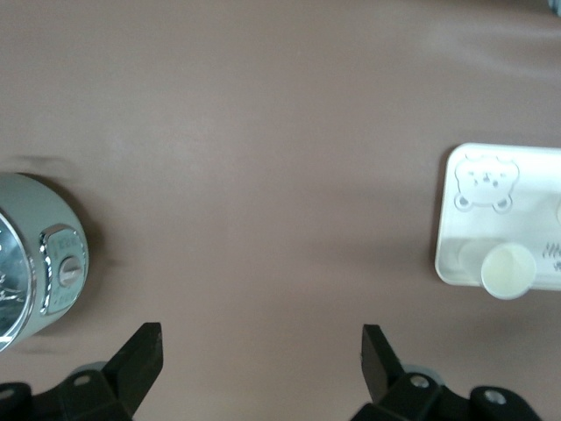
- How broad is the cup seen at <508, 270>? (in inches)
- ~2.9 inches.
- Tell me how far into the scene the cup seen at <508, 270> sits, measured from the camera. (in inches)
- ~18.2 inches.
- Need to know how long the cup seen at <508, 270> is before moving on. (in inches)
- ~4.2 inches.
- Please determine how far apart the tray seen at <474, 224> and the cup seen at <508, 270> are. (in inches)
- ~3.9 inches.
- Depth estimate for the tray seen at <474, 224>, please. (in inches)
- ~21.2 inches.
